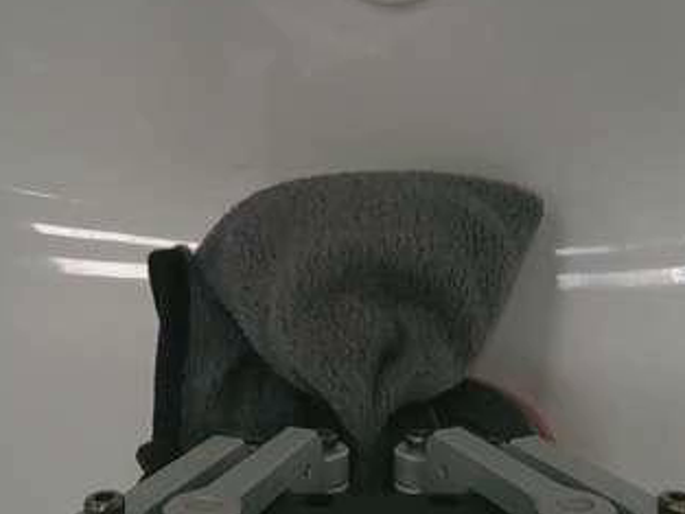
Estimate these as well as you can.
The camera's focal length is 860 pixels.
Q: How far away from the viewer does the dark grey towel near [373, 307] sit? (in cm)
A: about 17.6 cm
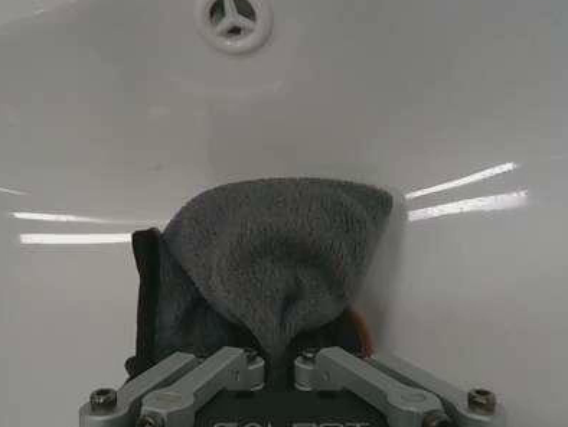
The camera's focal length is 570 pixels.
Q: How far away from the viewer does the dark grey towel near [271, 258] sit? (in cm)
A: about 17.5 cm
